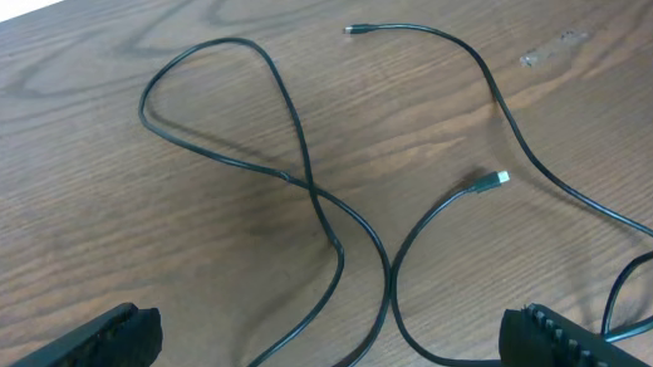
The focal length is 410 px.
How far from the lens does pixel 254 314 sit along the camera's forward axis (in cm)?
31.2

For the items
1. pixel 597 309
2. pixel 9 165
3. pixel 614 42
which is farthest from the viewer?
pixel 614 42

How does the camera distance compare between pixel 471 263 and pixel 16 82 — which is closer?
pixel 471 263

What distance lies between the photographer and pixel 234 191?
1.158ft

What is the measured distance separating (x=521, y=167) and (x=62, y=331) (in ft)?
1.299

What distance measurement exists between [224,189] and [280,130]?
7.5 centimetres

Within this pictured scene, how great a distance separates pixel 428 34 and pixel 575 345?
39.4 cm

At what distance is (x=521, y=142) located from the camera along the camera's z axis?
1.186 ft

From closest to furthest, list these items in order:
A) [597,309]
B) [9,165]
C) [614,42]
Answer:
[597,309] → [9,165] → [614,42]

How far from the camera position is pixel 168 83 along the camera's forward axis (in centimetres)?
40.1

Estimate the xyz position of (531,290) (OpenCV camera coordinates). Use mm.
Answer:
(160, 83, 312)

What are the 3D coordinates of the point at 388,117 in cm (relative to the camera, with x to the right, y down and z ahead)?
(5.8, -6.1, 37.8)

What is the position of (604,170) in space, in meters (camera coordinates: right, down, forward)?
(0.244, -0.012, 0.351)

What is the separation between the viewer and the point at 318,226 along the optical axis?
0.338 meters

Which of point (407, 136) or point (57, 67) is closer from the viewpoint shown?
point (407, 136)

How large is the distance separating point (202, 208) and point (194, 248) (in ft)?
0.115

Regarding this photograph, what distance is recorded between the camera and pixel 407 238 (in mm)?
332

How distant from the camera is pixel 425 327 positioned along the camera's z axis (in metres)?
0.304

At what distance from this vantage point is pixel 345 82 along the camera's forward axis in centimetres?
39.6

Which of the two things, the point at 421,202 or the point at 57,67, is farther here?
the point at 57,67

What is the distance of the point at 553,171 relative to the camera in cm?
35.2

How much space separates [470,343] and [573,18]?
0.352 metres

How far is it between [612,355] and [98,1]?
53.5 centimetres
